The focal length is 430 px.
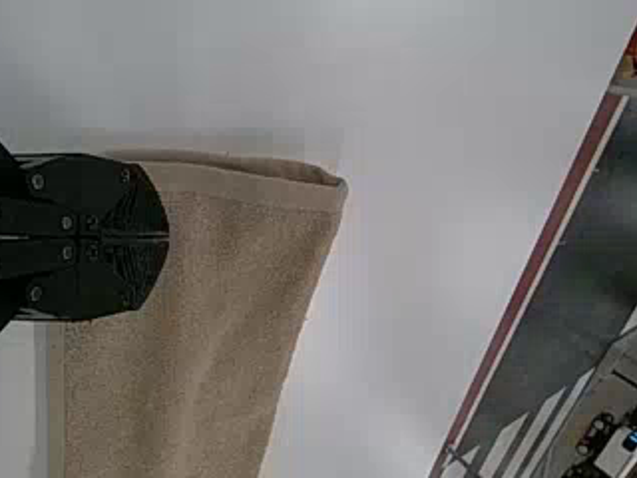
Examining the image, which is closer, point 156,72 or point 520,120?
point 156,72

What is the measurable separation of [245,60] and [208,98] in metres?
0.032

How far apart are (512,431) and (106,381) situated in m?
5.212

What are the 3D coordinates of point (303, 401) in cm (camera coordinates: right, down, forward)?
(-1.5, 16.3, 43.2)

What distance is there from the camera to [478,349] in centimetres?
61.5

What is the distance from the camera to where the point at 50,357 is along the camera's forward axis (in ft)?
0.872

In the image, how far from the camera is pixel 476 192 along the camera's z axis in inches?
17.53

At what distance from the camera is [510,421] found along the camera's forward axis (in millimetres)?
4392

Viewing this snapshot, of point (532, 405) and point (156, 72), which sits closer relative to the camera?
point (156, 72)

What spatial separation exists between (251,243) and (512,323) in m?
3.219

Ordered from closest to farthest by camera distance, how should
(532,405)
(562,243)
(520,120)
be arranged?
(520,120) < (562,243) < (532,405)

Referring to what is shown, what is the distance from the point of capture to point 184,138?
0.839ft

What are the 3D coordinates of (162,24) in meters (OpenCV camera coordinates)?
(-0.082, -0.113, 0.224)

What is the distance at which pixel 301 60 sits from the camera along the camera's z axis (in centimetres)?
27.5

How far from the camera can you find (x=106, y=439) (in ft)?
0.996

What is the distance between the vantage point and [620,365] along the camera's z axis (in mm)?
6673

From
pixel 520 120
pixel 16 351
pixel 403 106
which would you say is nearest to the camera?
pixel 16 351

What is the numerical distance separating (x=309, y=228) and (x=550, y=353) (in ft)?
14.942

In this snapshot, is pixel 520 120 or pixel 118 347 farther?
pixel 520 120

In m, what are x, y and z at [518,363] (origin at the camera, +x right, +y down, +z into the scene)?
(1.680, 1.046, 3.631)

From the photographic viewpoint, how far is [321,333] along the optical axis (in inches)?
15.88

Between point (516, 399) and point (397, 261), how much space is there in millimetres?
4403

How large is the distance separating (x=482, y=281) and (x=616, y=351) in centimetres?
692.7
